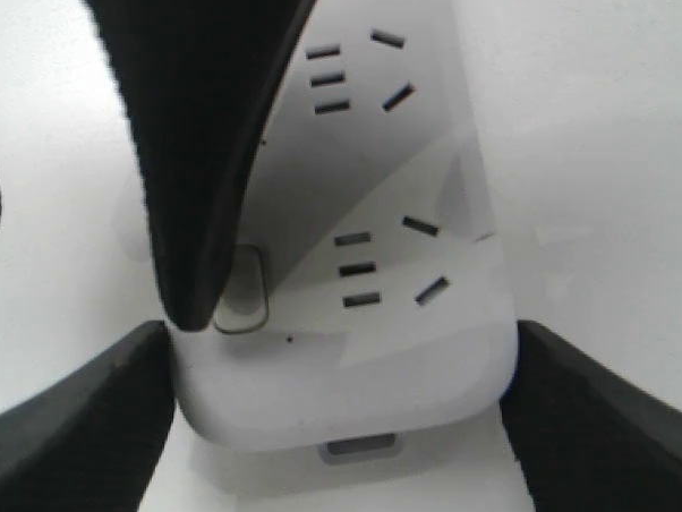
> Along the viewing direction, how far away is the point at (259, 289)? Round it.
About 11 centimeters
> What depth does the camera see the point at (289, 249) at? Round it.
About 11 centimeters
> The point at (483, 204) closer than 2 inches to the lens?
No
